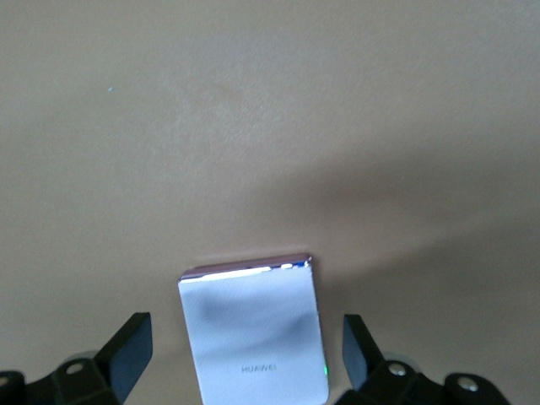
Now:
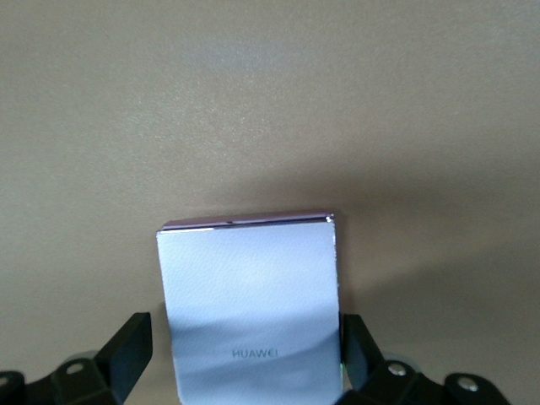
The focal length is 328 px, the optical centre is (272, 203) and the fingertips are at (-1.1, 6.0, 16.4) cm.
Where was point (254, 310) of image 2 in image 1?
[256, 336]
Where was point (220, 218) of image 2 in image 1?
[225, 266]
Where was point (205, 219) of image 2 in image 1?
[214, 268]
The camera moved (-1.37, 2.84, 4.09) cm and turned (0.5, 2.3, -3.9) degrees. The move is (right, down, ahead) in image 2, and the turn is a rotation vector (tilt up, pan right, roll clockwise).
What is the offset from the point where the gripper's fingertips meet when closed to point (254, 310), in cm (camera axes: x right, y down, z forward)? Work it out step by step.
Same point in image 1: (256, 336)
Lens distortion: small
Without the rotation = (256, 336) rotated by (-0.5, -2.3, 3.9) degrees = (234, 338)
Parallax in y = 338 − 310 = 28 px
Pixels from centre = 338 − 203 = 135 px
Depth = (focal length × move down − pixels from centre × move ahead) / parallax = (328 × 2.84 − 135 × 4.09) / 28 = (931.52 − 552.15) / 28 = 379.37 / 28 = 13.5 cm
Right of the camera = (x − centre x) × depth / focal length = (254 − 272) × 13.5 / 328 = -0.7 cm
Down from the camera = (y − centre y) × depth / focal length = (310 − 203) × 13.5 / 328 = 4.4 cm
From the fingertips = (right, down, depth) − fingertips = (-0.7, 4.4, 13.5) − (-1.1, 6.0, 16.4) = (0.4, -1.6, -2.9) cm
Is that point where the fingertips would close? no
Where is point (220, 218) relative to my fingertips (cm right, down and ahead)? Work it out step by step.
Same point in image 1: (225, 266)
Lens distortion: small
Without the rotation = (225, 266) rotated by (-0.5, -2.3, 3.9) degrees = (207, 266)
Parallax in y = 266 − 218 = 48 px
Pixels from centre = 266 − 203 = 63 px
Depth = (focal length × move down − pixels from centre × move ahead) / parallax = (328 × 2.84 − 63 × 4.09) / 48 = (931.52 − 257.67) / 48 = 673.85 / 48 = 14.0 cm
Right of the camera = (x − centre x) × depth / focal length = (220 − 272) × 14.0 / 328 = -2.2 cm
Down from the camera = (y − centre y) × depth / focal length = (218 − 203) × 14.0 / 328 = 0.6 cm
From the fingertips = (right, down, depth) − fingertips = (-2.2, 0.6, 14.0) − (-1.1, 6.0, 16.4) = (-1.1, -5.4, -2.4) cm
Is that point where the fingertips would close? no
